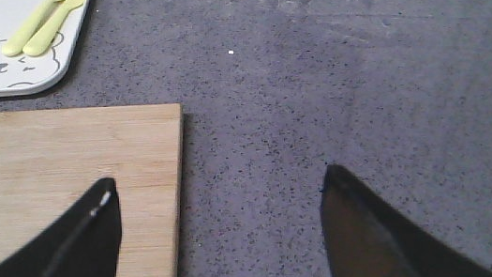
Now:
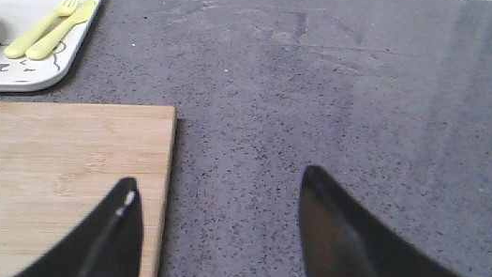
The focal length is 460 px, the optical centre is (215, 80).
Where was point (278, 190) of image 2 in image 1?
[292, 189]
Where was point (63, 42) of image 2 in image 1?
[60, 33]
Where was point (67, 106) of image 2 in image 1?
[71, 112]
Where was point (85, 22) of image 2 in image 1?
[81, 5]
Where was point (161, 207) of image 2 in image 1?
[174, 224]
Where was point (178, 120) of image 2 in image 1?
[185, 116]
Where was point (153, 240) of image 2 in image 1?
[168, 263]
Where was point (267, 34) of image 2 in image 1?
[272, 4]
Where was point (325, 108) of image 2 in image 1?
[336, 89]
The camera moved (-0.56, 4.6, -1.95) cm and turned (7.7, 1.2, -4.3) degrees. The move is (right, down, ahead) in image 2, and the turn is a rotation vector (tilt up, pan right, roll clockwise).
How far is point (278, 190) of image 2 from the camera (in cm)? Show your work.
Same point in image 1: (292, 189)
Lens distortion: small
With the camera's turn undone = (292, 189) rotated by (-7.7, -1.2, 4.3) degrees = (274, 262)
Disparity in y = 262 − 190 = 72 px
Pixels from centre = 262 − 80 = 182 px
Depth = (focal length × move down − pixels from centre × move ahead) / disparity = (460 × 4.6 − 182 × (-1.95)) / 72 = (2116 − (-354.9)) / 72 = 2470.9 / 72 = 34.3 cm
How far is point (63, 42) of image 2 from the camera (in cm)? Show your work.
Same point in image 1: (60, 33)
Lens distortion: small
With the camera's turn undone = (60, 33) rotated by (-7.7, -1.2, 4.3) degrees = (52, 83)
Disparity in y = 83 − 42 = 41 px
Pixels from centre = 83 − 80 = 3 px
Depth = (focal length × move down − pixels from centre × move ahead) / disparity = (460 × 4.6 − 3 × (-1.95)) / 41 = (2116 − (-5.85)) / 41 = 2121.85 / 41 = 51.8 cm
